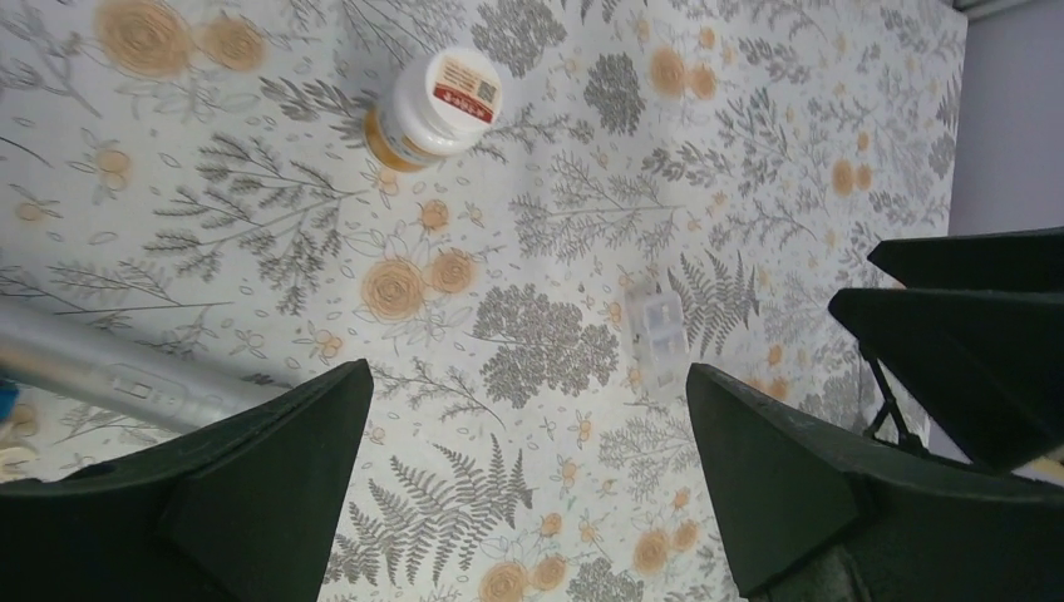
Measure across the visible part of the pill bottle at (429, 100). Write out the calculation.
Physical span ≈ 4.6 cm
Opposite edges: (413, 62), (451, 154)
Span in pixels = √((451 - 413)² + (154 - 62)²) = 100 px
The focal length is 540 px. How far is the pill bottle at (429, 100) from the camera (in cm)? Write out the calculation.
Distance from the camera = focal length × physical span / span in pixels = 540 × 4.6 / 100 = 24.8 cm
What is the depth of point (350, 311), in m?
0.334
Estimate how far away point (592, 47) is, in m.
0.408
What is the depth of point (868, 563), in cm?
6.9
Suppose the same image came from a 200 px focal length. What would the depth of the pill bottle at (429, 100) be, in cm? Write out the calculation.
Distance from the camera = focal length × physical span / span in pixels = 200 × 4.6 / 100 = 9.2 cm
